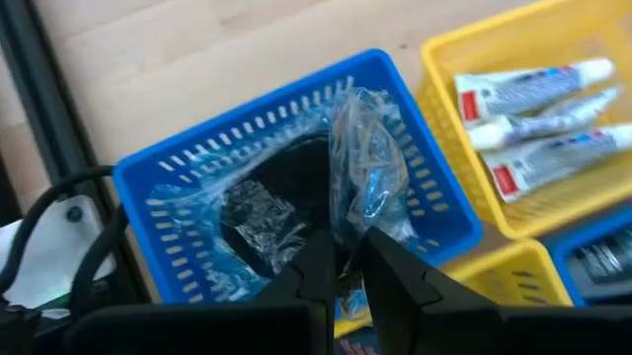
Question: How far across, left or right, is the blue tray at (174, 182) from the jaws?
A. left: 8.8 centimetres
B. right: 8.8 centimetres
Answer: A

Question: L/R offset to the dark toiletry at (286, 201) from the tips?
A. right: 2.7 centimetres
B. left: 2.7 centimetres
Answer: B

Question: Left/right offset of the yellow tray at (592, 29) with respect to the end effector?
A. right: 17.8 centimetres
B. left: 17.8 centimetres
Answer: A

